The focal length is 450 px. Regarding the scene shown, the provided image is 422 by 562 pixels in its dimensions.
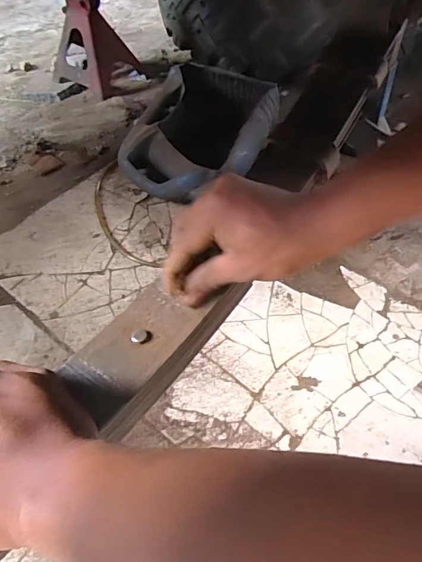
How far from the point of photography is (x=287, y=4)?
0.948m

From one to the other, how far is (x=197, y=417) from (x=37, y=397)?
341mm

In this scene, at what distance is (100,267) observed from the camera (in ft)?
2.420

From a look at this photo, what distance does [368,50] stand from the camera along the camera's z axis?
48.0 cm

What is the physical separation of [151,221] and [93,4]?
0.538 m

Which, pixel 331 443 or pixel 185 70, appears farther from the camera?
pixel 185 70

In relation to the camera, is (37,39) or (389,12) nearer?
(389,12)

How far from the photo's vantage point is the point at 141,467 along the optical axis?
170 millimetres

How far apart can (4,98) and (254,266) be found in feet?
3.429

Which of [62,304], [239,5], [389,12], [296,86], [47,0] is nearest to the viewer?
[389,12]

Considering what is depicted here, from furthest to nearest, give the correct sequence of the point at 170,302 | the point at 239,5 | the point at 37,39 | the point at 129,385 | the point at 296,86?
the point at 37,39, the point at 296,86, the point at 239,5, the point at 170,302, the point at 129,385

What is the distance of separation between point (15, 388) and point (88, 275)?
47.3 centimetres

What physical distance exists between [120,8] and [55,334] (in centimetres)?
132.4

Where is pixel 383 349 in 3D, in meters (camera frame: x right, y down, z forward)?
(0.242, 0.096, 0.635)

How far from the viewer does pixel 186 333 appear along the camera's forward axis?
365 millimetres

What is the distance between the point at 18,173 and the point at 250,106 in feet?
1.558

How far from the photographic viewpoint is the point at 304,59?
102.8 centimetres

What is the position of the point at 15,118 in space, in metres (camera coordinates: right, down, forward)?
(-0.441, -0.366, 1.017)

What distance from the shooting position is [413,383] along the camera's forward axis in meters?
0.593

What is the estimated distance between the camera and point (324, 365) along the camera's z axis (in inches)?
24.40

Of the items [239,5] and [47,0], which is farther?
[47,0]

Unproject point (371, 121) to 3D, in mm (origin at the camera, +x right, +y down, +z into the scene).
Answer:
(250, -249, 704)

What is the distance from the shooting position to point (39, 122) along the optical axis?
98.6 centimetres
